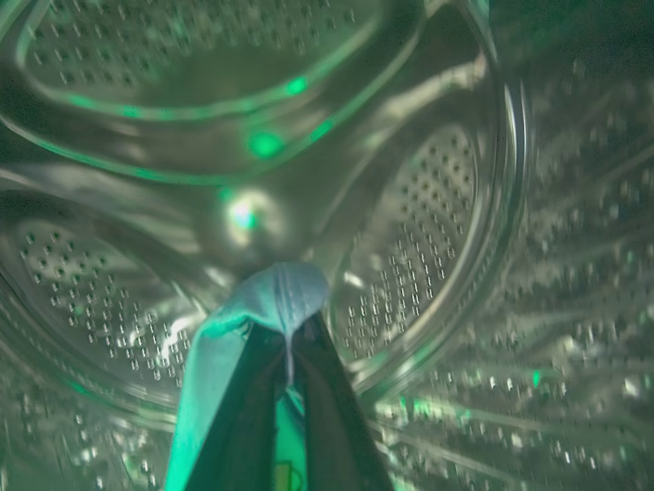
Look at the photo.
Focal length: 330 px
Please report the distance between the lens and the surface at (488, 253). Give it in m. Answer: 0.33 m
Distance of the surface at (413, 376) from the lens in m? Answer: 0.36 m
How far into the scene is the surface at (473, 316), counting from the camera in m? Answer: 0.35 m
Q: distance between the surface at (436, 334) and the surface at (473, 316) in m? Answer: 0.04 m
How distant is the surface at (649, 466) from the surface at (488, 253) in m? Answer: 0.20 m
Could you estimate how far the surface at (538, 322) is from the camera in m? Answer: 0.32 m
